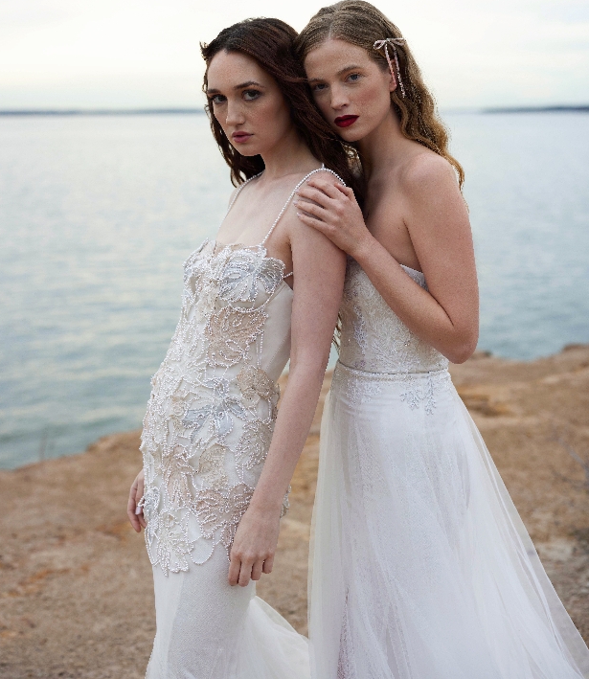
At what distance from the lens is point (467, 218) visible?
7.35 ft

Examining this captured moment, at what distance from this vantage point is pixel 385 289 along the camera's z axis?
2.20 m

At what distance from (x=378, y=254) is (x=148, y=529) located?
1162 mm

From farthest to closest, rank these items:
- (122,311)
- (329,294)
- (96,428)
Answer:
(122,311)
(96,428)
(329,294)

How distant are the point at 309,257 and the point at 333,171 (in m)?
0.33

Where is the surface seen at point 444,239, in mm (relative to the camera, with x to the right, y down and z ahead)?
(447, -296, 2212)

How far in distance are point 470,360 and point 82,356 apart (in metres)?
6.55

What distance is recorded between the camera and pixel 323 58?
228 cm

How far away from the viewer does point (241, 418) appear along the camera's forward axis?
2.25 m

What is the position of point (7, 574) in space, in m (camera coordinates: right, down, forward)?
(-1.85, 1.51, 4.80)

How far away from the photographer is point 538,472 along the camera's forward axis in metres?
5.78

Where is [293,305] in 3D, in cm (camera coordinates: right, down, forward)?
(0, -10, 217)

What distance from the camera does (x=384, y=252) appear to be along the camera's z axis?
2.22 metres

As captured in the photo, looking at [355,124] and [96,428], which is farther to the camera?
[96,428]

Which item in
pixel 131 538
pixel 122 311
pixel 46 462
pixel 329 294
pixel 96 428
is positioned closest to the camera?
pixel 329 294

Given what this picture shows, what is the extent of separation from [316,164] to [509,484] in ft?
12.9

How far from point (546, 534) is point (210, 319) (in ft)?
10.8

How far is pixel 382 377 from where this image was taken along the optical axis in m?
2.37

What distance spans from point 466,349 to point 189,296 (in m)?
0.90

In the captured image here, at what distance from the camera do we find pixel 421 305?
220cm

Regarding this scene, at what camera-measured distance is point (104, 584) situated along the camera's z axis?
15.0ft

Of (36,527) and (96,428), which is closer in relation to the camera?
(36,527)

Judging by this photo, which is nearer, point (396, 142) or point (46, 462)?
point (396, 142)
